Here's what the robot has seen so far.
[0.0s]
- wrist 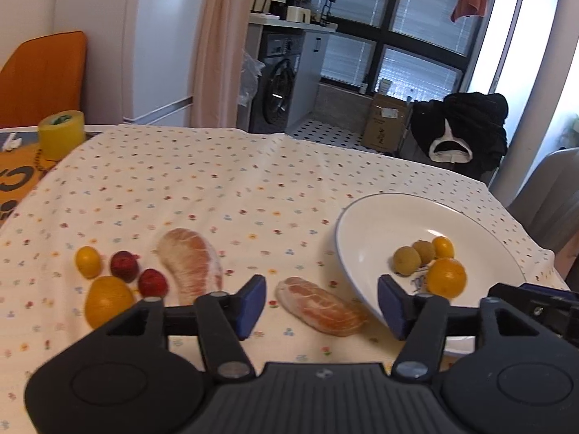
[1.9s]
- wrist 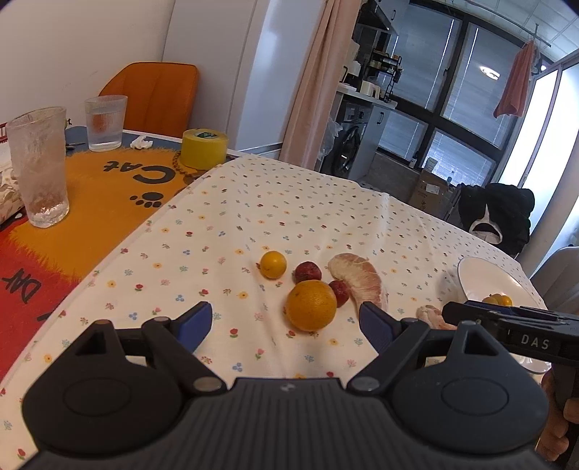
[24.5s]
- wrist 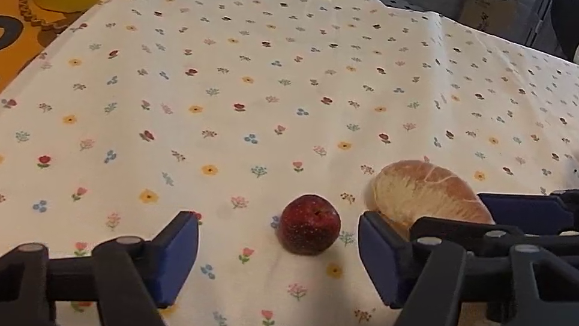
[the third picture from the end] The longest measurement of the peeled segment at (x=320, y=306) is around 7.2 cm.
